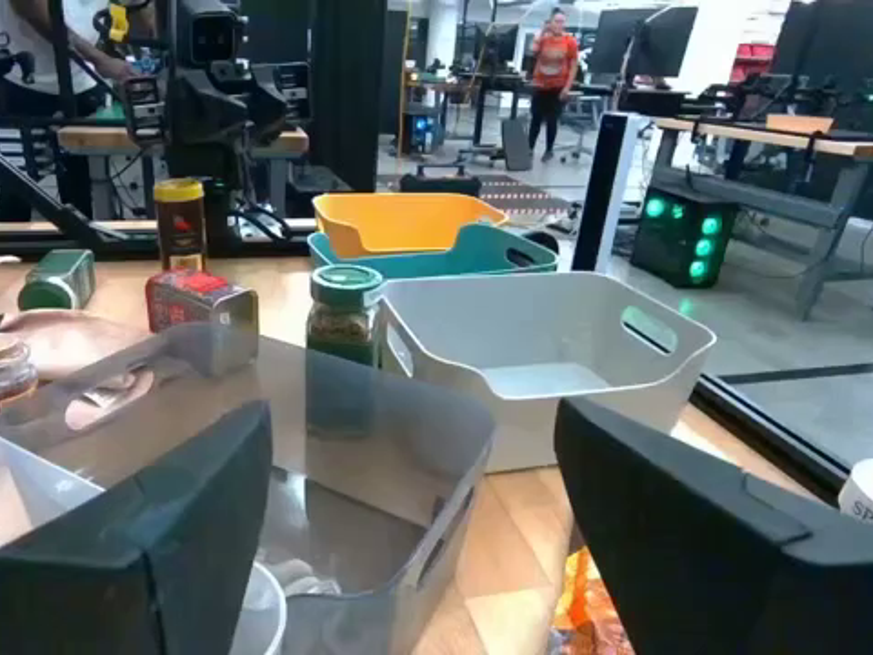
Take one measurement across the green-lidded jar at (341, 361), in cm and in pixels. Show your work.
Physical size: about 10.8 cm
Edges: (337, 436), (347, 264)
Size in the image = sqrt((347 - 337)^2 + (436 - 264)^2) = 172 px
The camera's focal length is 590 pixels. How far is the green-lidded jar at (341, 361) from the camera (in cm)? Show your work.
Distance = focal length * physical size / size in the image = 590 * 10.8 / 172 = 37.0 cm
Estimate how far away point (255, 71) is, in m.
0.539
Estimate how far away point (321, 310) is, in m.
0.357
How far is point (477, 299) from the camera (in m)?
0.467
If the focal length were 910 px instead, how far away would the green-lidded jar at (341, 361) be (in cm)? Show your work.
Distance = focal length * physical size / size in the image = 910 * 10.8 / 172 = 57.1 cm
